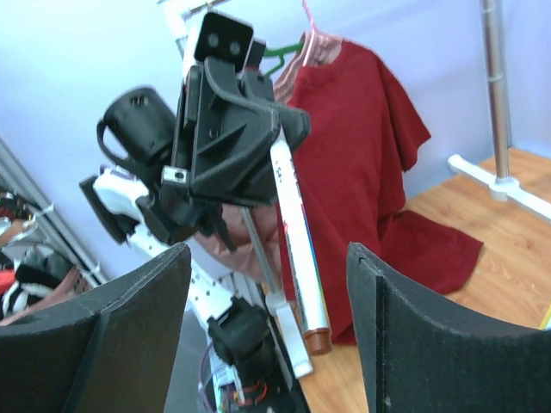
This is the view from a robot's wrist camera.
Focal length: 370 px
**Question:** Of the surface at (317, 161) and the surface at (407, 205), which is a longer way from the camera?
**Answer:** surface at (407, 205)

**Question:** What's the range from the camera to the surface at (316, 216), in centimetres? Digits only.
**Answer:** 48.8

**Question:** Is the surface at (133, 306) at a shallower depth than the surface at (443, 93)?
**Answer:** yep

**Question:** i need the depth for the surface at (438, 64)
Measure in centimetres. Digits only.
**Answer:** 82.6

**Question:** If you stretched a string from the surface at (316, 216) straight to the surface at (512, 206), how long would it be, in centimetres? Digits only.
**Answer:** 48.7

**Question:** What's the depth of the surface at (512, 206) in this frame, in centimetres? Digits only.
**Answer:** 72.9

